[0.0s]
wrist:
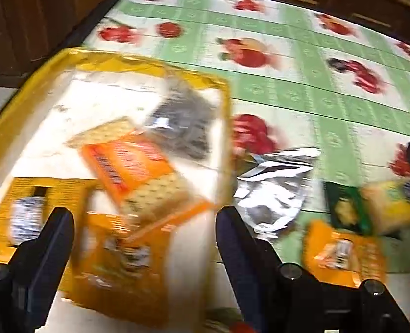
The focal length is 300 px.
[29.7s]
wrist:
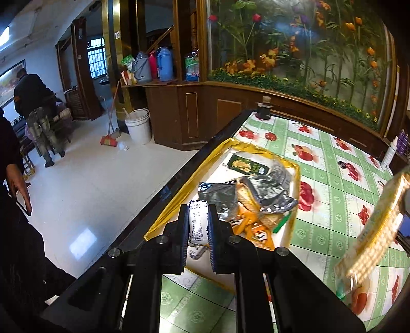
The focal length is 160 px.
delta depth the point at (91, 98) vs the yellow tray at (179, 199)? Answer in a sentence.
That's about 235.4 centimetres.
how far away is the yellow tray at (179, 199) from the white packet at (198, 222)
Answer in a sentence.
I'd say 14.8 centimetres.
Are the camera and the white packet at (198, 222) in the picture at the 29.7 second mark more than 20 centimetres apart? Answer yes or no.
no
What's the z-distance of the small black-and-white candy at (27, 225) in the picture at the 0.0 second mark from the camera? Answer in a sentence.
I'd say 16.3 centimetres.
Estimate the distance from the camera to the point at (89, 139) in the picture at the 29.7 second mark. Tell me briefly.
215.6 centimetres.
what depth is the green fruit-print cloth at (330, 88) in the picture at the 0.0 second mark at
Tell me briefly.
Approximately 39.4 centimetres.
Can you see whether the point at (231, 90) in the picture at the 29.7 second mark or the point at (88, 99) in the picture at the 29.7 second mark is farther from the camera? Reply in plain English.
Farther: the point at (88, 99) in the picture at the 29.7 second mark
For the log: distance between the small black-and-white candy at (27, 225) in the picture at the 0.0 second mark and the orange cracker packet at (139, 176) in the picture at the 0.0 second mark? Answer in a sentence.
I get 9.5 centimetres.
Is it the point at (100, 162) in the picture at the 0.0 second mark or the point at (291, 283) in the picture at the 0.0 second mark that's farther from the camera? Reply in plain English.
Probably the point at (100, 162) in the picture at the 0.0 second mark.
